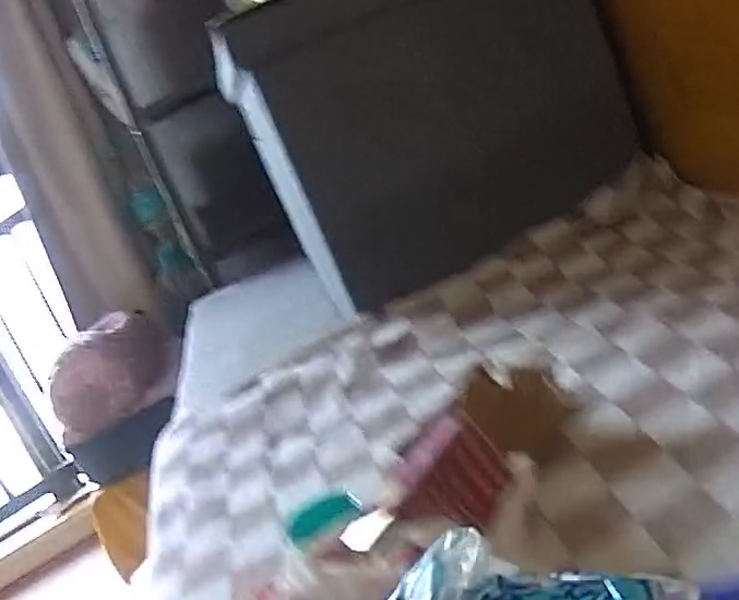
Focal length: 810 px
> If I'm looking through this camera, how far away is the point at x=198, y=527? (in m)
0.58 metres
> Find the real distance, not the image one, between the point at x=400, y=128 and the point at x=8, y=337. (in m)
1.77 metres
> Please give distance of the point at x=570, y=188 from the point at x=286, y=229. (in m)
0.81 metres
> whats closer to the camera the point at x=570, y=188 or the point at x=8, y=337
the point at x=570, y=188
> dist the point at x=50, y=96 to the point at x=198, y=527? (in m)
1.64 metres
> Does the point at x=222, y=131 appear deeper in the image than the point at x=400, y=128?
yes
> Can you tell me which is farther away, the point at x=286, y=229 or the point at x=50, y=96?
the point at x=50, y=96
